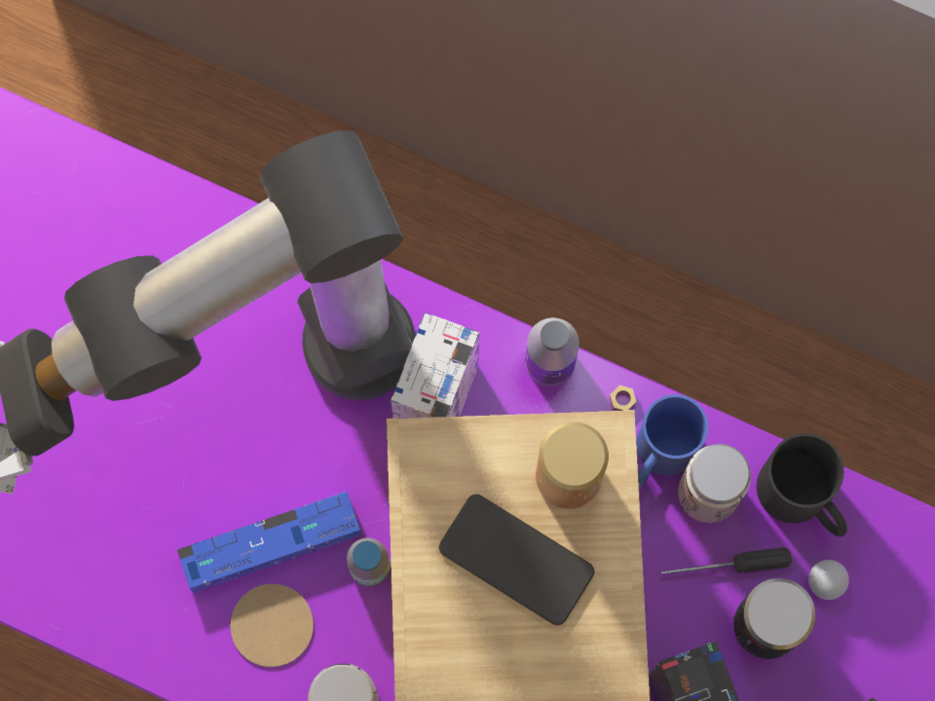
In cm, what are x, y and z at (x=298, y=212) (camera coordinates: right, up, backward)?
(-14.6, 11.9, -214.7)

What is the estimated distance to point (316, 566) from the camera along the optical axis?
105.70 inches

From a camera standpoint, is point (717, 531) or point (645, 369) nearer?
point (717, 531)

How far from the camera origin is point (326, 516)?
8.724 ft

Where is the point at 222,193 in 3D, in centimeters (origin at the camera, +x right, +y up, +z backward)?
(-27.4, 17.6, -277.5)

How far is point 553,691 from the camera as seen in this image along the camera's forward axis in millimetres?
2418

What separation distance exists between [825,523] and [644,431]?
230 millimetres

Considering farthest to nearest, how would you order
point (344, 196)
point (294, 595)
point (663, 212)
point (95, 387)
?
point (663, 212), point (294, 595), point (95, 387), point (344, 196)

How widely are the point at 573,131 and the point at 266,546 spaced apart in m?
0.797

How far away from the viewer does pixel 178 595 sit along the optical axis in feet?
8.785

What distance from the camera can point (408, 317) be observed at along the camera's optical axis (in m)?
2.710

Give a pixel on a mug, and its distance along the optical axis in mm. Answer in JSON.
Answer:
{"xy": [670, 435], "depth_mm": 2713}

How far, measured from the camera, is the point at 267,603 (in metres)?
2.672

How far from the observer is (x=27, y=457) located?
232.7 centimetres

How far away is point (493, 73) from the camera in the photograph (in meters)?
3.096

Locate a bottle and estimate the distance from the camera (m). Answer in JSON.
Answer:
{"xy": [368, 562], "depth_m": 2.595}

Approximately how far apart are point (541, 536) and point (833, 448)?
35.9cm

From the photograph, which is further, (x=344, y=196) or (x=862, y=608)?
(x=862, y=608)

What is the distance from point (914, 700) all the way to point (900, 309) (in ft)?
2.458
